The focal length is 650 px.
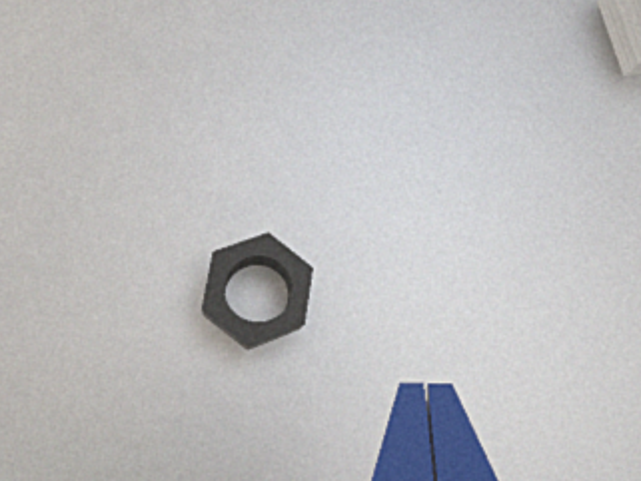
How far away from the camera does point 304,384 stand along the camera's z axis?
0.220m

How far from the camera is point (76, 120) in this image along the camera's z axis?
0.230 meters

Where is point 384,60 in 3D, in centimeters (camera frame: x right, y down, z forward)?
(2.5, -6.9, 25.1)

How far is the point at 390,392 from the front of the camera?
0.223 m

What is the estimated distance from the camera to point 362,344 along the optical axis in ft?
0.738

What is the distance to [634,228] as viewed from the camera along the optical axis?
0.816 feet

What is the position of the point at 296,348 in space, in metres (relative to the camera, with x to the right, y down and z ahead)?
(-0.008, 0.036, 0.222)

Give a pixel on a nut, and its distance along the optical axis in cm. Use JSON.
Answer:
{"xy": [272, 260], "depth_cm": 21.3}

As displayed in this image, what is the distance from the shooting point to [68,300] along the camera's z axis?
216mm

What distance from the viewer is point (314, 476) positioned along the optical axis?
0.700 ft

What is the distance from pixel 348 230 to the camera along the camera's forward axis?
0.766 ft
